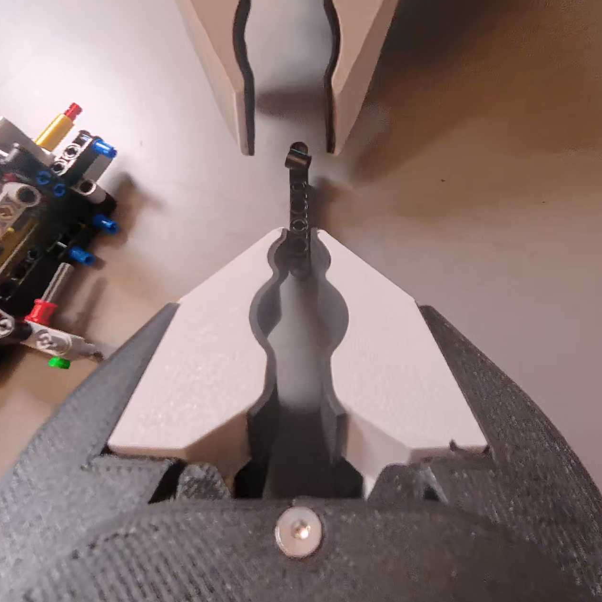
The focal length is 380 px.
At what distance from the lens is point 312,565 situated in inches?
1.98

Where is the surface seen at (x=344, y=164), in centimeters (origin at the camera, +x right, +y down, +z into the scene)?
(1.9, -6.0, 16.1)

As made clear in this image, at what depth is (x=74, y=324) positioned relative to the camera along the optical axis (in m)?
0.155

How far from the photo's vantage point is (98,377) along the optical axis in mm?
78

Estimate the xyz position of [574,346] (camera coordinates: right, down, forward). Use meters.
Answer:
(0.098, 0.015, 0.139)

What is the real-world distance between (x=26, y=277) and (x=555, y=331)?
195mm

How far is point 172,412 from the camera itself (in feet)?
0.235

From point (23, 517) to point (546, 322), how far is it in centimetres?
15.7

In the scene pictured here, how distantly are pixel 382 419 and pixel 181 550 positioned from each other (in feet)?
0.122

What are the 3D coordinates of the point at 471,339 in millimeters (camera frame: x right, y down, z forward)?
(63, 13, 143)

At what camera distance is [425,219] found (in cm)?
15.3

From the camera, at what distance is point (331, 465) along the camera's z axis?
0.441ft

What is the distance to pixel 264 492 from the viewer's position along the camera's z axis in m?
0.137

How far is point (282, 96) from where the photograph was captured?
17.1cm

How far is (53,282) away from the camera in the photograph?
5.60 inches
